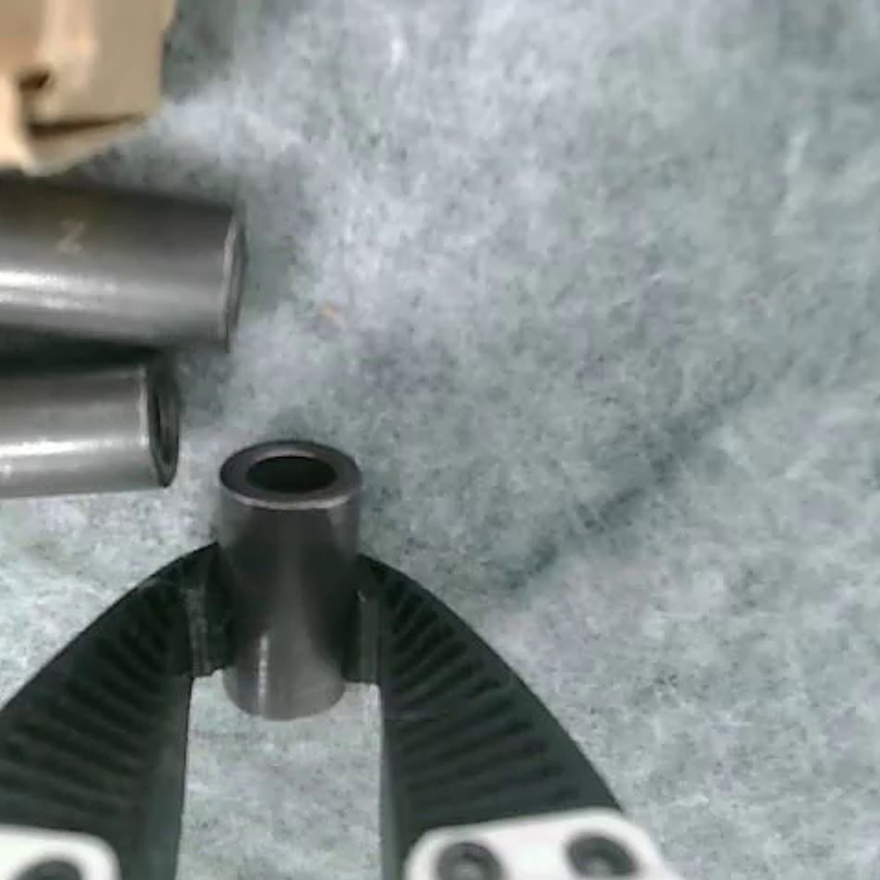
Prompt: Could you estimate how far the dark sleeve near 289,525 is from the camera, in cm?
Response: 9.9 centimetres

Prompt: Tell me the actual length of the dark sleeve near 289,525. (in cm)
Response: 3.8 centimetres

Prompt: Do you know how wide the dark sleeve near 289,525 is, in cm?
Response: 1.7 centimetres

